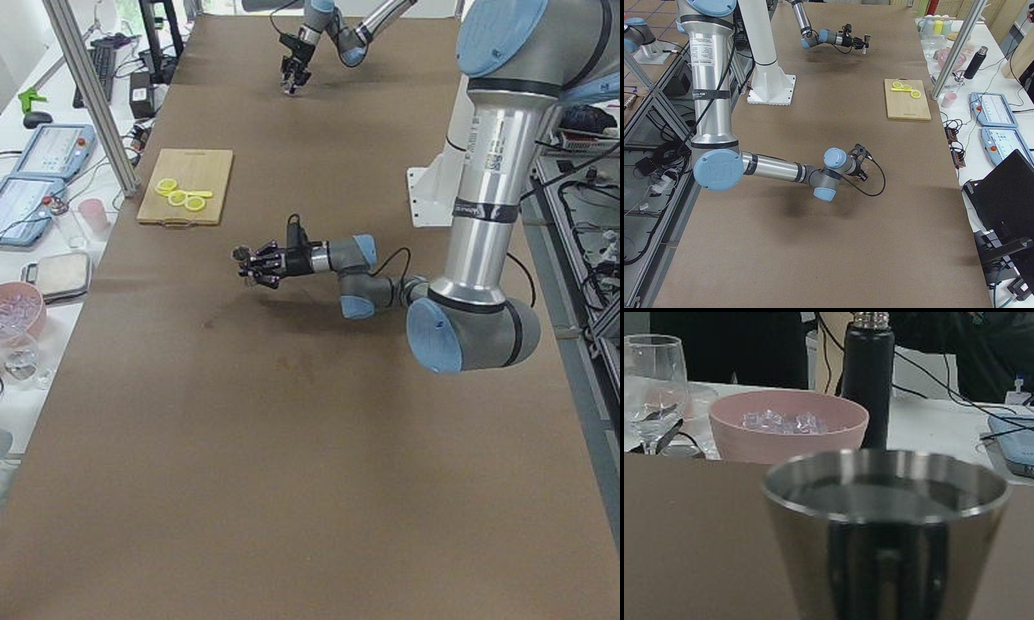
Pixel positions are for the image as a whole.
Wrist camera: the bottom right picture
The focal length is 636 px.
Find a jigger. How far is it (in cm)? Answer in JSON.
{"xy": [885, 566], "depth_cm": 19.1}
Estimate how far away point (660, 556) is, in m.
0.411
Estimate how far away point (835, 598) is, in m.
0.205
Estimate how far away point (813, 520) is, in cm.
20.1
